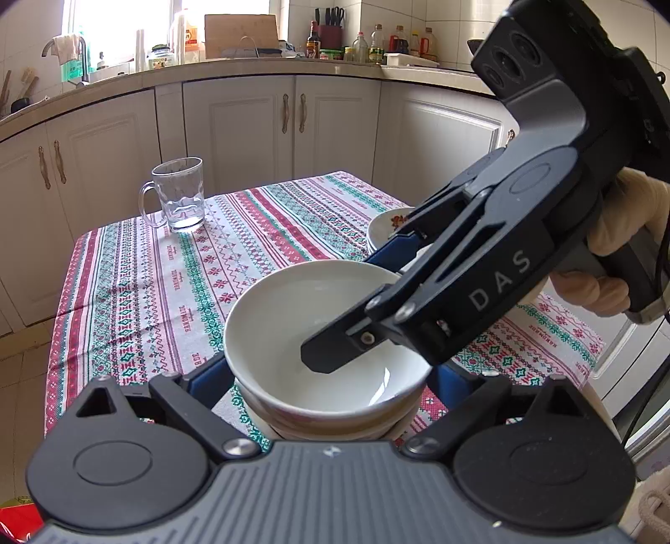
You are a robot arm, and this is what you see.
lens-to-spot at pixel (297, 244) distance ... 41 centimeters
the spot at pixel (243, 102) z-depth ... 86 centimeters
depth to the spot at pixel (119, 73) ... 83 centimeters
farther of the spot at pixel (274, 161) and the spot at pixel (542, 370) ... the spot at pixel (274, 161)
